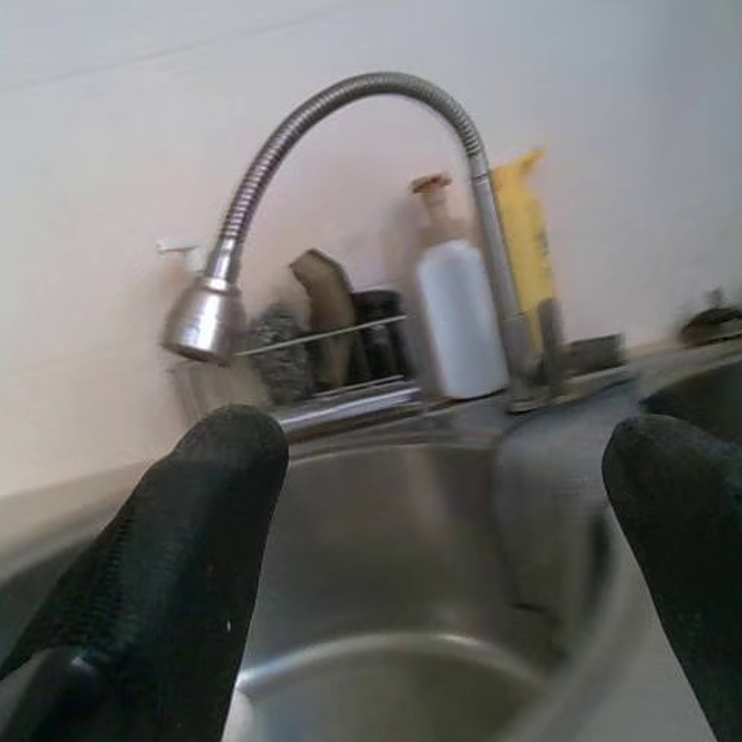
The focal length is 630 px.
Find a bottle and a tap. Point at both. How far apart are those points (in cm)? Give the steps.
Bottle: pixel (453, 282), depth ≈ 53.0 cm
Tap: pixel (206, 323), depth ≈ 33.2 cm
Difference across the image ≈ 15.4 cm
Depth difference = 53.0 − 33.2 = 19.8 cm
Total distance = √(difference across the image² + depth difference²) = √(15.4² + 19.8²) = 25.1 cm
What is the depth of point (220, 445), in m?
0.085
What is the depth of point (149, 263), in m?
0.579
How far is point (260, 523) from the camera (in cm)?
9.2
